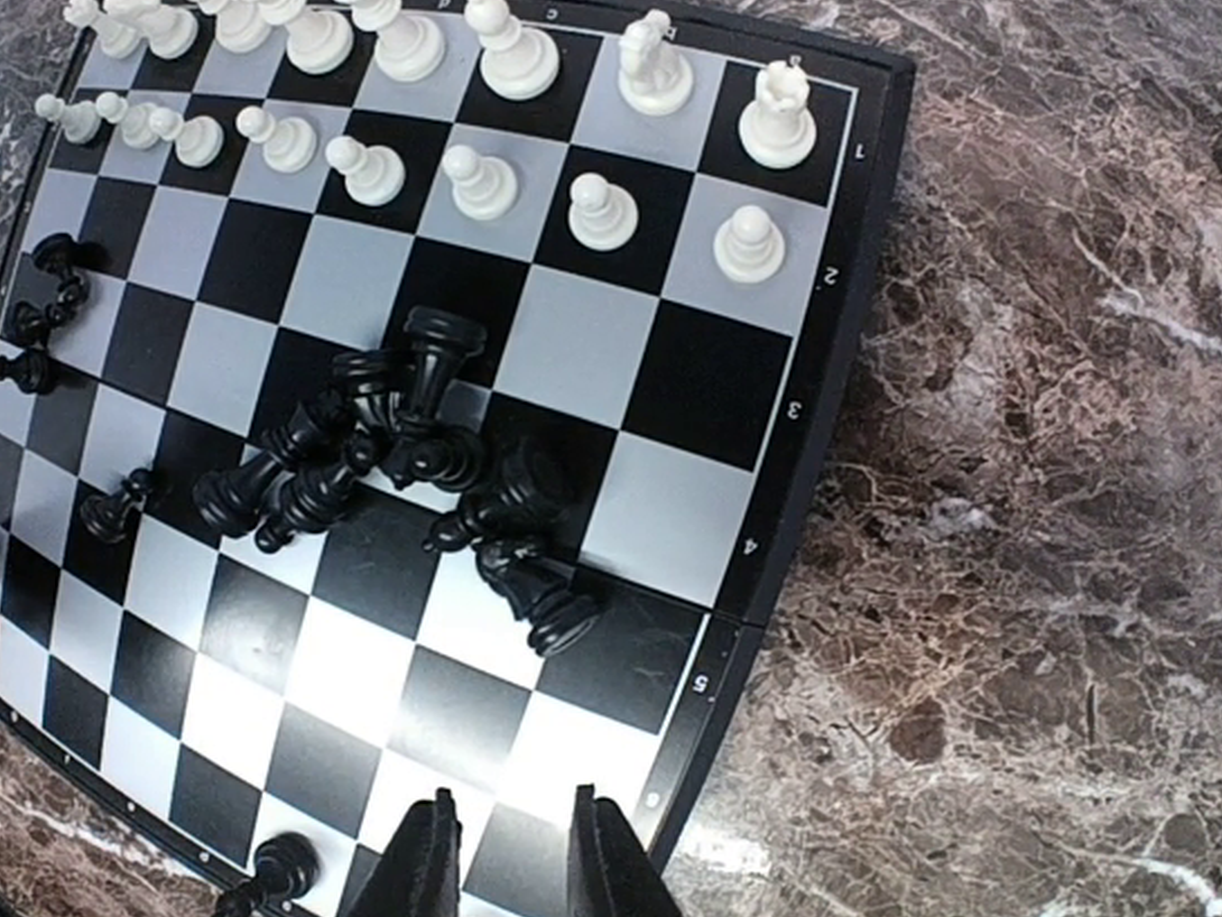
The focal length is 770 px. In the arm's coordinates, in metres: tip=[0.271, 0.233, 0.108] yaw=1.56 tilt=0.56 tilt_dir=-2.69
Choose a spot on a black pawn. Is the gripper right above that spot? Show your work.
Black pawn: pixel (285, 864)
Going straight down, the gripper lands at: (609, 681)
Gap right in the image ≈ -0.087 m
Gap up in the image ≈ -0.061 m
Image right, in the arm's axes = (cos(yaw), sin(yaw)) = (cos(1.56), sin(1.56)) = (0.011, 1.000)
Image up, in the arm's axes = (-sin(yaw), cos(yaw)) = (-1.000, 0.011)
Move = gap right · image right + gap up · image up = -0.087 · (0.011, 1.000) + (-0.061) · (-1.000, 0.011) = (0.060, -0.088) m
Goal = tip + move = (0.271, 0.233) + (0.060, -0.088) = (0.331, 0.145) m
Length of the move = √(0.060² + (-0.088)²) = 0.107 m
Lined up (within 0.02 m)? 0.107 ≥ 0.02, so no
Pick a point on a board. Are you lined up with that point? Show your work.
Board: pixel (241, 696)
Going straight down, the gripper lands at: (609, 681)
Gap right in the image ≈ -0.103 m
Gap up in the image ≈ -0.014 m
Image right, in the arm's axes = (cos(yaw), sin(yaw)) = (cos(1.56), sin(1.56)) = (0.011, 1.000)
Image up, in the arm's axes = (-sin(yaw), cos(yaw)) = (-1.000, 0.011)
Move = gap right · image right + gap up · image up = -0.103 · (0.011, 1.000) + (-0.014) · (-1.000, 0.011) = (0.013, -0.103) m
Goal = tip + move = (0.271, 0.233) + (0.013, -0.103) = (0.284, 0.130) m
Length of the move = √(0.013² + (-0.103)²) = 0.104 m
Lined up (within 0.02 m)? 0.104 ≥ 0.02, so no
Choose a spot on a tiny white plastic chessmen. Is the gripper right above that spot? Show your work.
Tiny white plastic chessmen: pixel (747, 238)
Going straight down, the gripper lands at: (609, 681)
Gap right in the image ≈ 0.032 m
Gap up in the image ≈ 0.094 m
Image right, in the arm's axes = (cos(yaw), sin(yaw)) = (cos(1.56), sin(1.56)) = (0.011, 1.000)
Image up, in the arm's axes = (-sin(yaw), cos(yaw)) = (-1.000, 0.011)
Move = gap right · image right + gap up · image up = 0.032 · (0.011, 1.000) + 0.094 · (-1.000, 0.011) = (-0.094, 0.033) m
Goal = tip + move = (0.271, 0.233) + (-0.094, 0.033) = (0.177, 0.266) m
Length of the move = √((-0.094)² + 0.033²) = 0.100 m
Lined up (within 0.02 m)? 0.100 ≥ 0.02, so no
